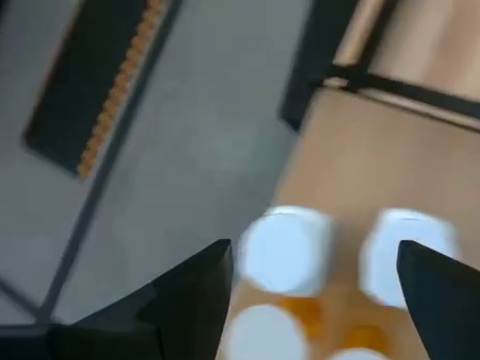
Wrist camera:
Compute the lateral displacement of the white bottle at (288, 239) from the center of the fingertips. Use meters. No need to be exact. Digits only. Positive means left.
0.01

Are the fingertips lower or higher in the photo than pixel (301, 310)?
higher

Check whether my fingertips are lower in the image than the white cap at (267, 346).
no

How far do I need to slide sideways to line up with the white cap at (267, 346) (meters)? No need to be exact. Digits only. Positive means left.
0.02

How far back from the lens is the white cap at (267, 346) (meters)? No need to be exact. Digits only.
0.19

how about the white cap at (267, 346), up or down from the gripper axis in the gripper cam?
down

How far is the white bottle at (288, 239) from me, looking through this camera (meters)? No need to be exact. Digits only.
0.17

